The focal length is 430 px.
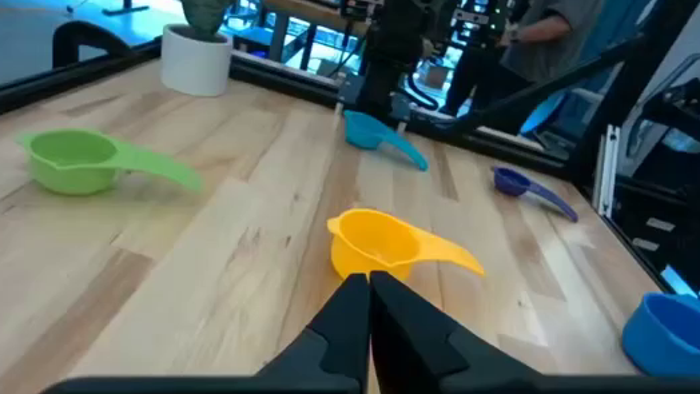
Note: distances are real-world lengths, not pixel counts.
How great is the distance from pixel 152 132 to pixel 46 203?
174 mm

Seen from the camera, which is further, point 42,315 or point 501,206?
point 501,206

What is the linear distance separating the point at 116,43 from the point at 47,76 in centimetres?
15.1

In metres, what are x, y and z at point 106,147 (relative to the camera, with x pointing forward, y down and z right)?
(0.356, -0.042, -0.207)

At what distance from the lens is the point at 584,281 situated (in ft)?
1.527

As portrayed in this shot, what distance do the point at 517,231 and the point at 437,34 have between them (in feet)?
0.903

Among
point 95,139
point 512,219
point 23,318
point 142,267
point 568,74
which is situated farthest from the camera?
point 568,74

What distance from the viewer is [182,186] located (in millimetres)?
396

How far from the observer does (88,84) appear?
1.742 ft

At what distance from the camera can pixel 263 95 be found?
70.2cm

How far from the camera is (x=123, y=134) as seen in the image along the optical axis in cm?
44.9

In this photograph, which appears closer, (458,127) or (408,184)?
(408,184)

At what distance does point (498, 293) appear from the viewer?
15.65 inches

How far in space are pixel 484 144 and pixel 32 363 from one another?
69.0 centimetres

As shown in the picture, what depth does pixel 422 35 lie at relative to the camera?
565 mm

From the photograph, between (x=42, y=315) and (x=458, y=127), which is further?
(x=458, y=127)

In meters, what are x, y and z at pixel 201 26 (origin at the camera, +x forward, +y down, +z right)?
(0.578, -0.229, -0.200)

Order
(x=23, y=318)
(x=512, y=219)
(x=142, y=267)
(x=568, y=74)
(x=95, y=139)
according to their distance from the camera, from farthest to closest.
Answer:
(x=568, y=74) > (x=512, y=219) > (x=95, y=139) > (x=142, y=267) > (x=23, y=318)

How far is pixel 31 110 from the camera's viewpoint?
1.428 ft

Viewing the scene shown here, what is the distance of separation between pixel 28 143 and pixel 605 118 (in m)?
0.756

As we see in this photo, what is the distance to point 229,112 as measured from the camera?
0.591 meters

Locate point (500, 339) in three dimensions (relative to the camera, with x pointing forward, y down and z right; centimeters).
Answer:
(34.1, 11.3, 11.8)

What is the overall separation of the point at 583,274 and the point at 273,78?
1.765ft
